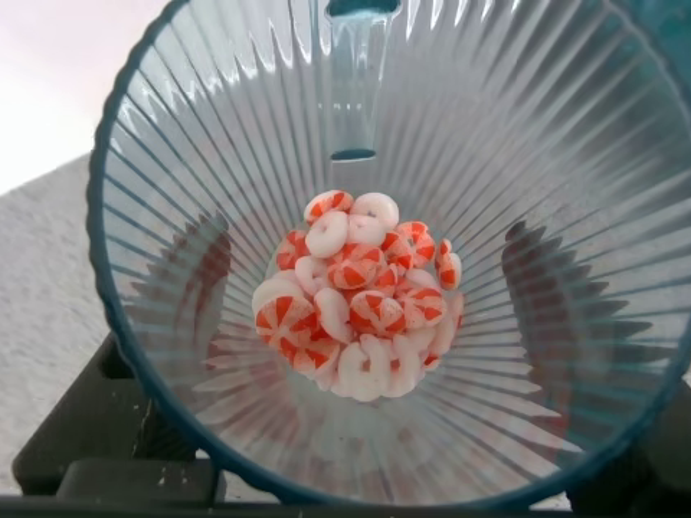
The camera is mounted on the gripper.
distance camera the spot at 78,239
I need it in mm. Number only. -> 316
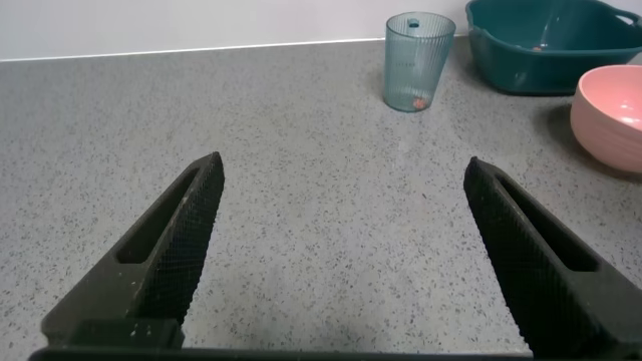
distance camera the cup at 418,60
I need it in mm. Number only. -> 395
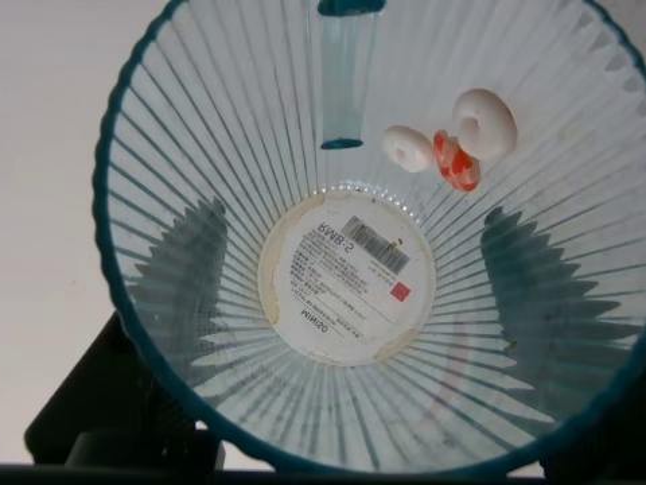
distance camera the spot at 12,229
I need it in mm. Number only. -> 344
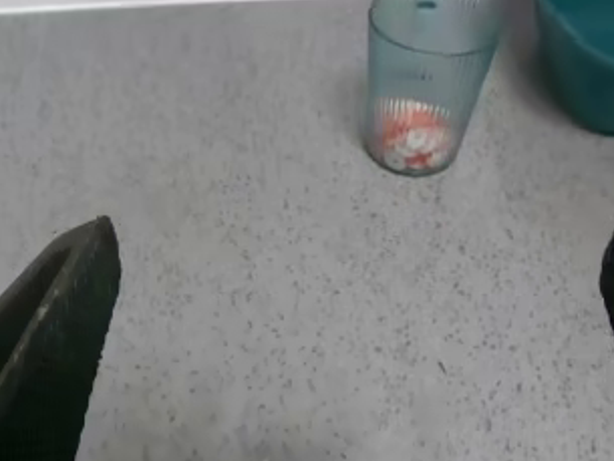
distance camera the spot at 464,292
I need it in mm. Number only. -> 412
